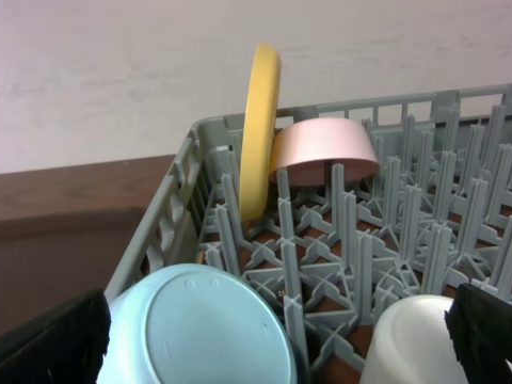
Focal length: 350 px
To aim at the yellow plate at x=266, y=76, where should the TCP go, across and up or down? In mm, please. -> Left by 7 mm, up by 39 mm
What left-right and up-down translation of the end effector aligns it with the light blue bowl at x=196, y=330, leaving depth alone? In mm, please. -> Left by 36 mm, down by 55 mm
